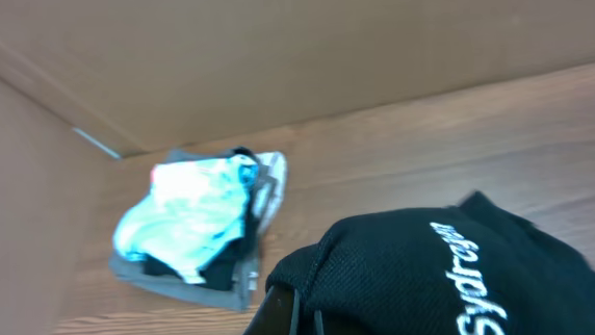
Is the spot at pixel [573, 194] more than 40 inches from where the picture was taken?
nope
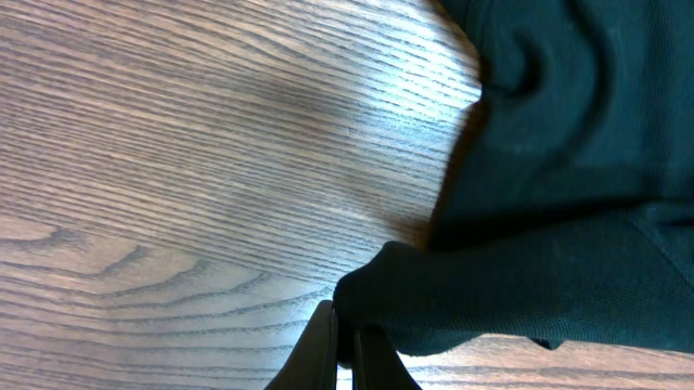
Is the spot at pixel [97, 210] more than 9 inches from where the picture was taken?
nope
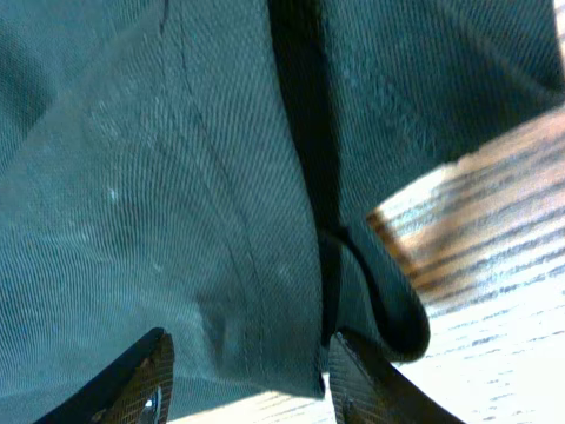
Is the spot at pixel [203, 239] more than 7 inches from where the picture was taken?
nope
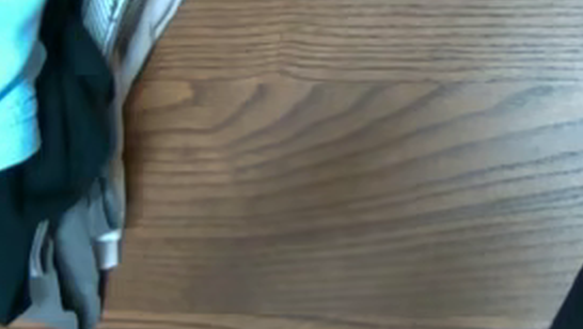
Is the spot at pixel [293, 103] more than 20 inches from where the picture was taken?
nope
